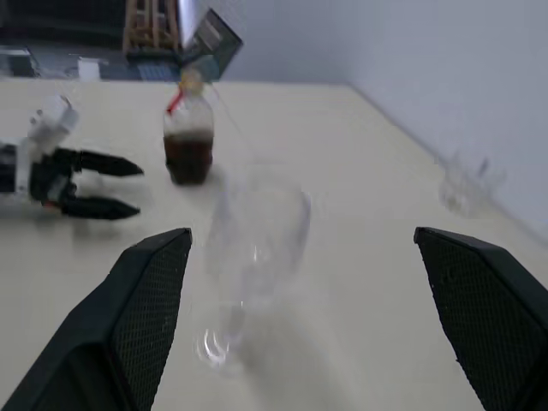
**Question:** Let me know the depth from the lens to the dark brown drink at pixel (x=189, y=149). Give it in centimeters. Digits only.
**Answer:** 44.5

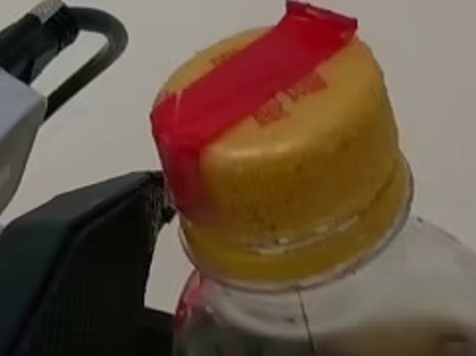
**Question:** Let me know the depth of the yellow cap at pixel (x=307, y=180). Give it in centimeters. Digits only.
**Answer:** 8.8

